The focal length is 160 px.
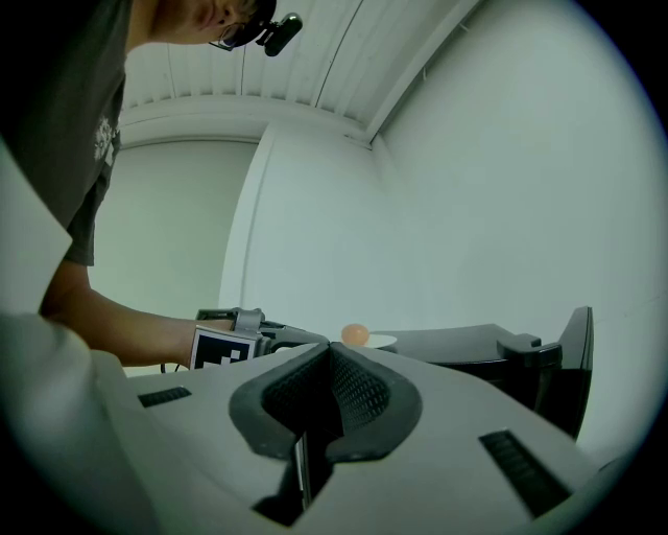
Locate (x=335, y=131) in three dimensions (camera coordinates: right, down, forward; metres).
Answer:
(0.031, -1.311, 1.288)

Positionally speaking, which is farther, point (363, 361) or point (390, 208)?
point (390, 208)

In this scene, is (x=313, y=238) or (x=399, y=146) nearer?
(x=313, y=238)

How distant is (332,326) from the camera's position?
729 millimetres

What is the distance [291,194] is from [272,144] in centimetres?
52.5

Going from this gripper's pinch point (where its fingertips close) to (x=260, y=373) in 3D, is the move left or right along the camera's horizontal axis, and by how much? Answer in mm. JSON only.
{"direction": "left", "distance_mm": 25}

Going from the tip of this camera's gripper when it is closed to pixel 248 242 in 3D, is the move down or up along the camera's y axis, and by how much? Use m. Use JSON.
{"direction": "up", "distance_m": 0.160}

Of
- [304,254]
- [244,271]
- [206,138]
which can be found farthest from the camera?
[206,138]

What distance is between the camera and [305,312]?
711 millimetres

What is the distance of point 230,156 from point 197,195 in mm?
486

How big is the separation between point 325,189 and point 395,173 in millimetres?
596

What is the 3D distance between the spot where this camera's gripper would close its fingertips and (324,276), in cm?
69.1

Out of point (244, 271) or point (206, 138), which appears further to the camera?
point (206, 138)

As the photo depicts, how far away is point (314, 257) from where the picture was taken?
2.665ft

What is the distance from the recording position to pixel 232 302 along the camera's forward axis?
0.61 metres

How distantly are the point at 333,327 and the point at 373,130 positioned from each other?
1.75 m

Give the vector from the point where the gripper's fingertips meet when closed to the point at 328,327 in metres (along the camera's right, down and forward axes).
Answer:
(-0.013, 0.245, 0.616)

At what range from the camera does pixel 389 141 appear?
118.3 cm

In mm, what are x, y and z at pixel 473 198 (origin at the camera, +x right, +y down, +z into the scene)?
(709, -336, 609)

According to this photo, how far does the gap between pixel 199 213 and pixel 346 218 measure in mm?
989

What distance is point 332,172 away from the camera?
1065 millimetres

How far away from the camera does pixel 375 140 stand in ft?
4.36

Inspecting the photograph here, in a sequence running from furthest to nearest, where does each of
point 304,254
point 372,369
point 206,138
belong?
1. point 206,138
2. point 304,254
3. point 372,369

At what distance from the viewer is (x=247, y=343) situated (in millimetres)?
110

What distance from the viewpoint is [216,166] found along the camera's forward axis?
3.281 ft

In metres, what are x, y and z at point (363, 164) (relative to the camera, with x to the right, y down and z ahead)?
(0.272, -0.869, 1.232)

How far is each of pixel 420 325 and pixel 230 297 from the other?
3.299ft
